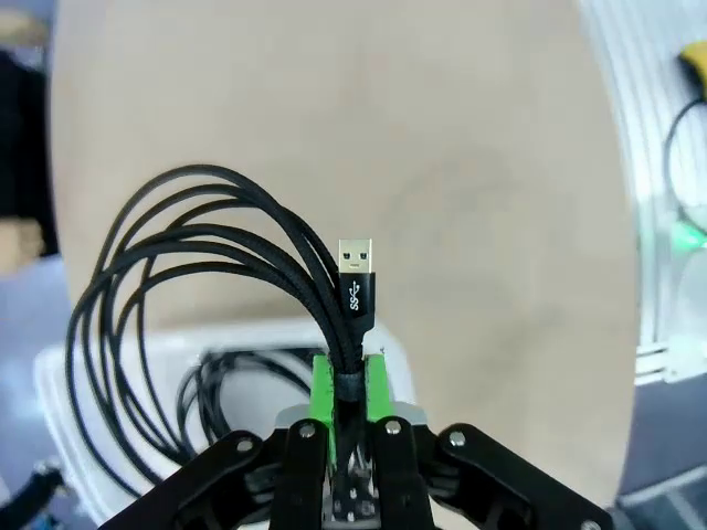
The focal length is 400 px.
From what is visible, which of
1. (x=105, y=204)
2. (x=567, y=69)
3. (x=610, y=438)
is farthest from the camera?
(x=105, y=204)

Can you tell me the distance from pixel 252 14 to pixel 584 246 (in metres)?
0.367

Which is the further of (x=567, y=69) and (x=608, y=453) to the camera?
(x=608, y=453)

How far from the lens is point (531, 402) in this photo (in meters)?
0.327

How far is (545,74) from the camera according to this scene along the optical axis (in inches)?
11.23

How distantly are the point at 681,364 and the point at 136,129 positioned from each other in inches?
29.61

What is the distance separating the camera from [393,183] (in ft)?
1.049

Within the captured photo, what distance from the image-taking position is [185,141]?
1.124ft

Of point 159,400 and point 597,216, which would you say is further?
point 159,400

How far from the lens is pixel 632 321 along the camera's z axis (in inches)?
11.85

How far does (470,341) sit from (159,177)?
0.327 meters

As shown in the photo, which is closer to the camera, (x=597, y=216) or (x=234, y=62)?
(x=597, y=216)

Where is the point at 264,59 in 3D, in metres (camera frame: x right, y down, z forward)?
(-0.080, -0.192, 0.320)

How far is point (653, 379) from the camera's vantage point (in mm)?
444

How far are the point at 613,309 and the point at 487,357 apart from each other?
125 millimetres

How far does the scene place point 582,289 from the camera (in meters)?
0.306

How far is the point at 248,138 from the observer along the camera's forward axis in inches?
13.11

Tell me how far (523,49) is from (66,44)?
52.0 cm

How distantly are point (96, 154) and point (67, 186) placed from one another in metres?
0.059

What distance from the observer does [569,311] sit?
12.23 inches

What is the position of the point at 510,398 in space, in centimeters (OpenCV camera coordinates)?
(14.2, 11.4, 32.9)

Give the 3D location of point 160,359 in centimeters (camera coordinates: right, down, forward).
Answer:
(-19.2, 8.8, 36.2)

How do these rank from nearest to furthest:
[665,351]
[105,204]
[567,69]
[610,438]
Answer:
[567,69] → [610,438] → [105,204] → [665,351]
